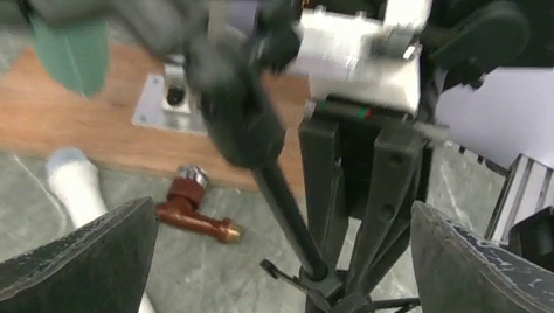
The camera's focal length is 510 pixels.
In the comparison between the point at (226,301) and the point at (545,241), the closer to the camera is the point at (545,241).
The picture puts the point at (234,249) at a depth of 545 mm.
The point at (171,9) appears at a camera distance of 130 mm.
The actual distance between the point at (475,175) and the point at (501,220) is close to 77 mm.
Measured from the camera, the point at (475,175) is 690 mm away.
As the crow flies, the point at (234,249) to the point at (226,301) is 62 mm.
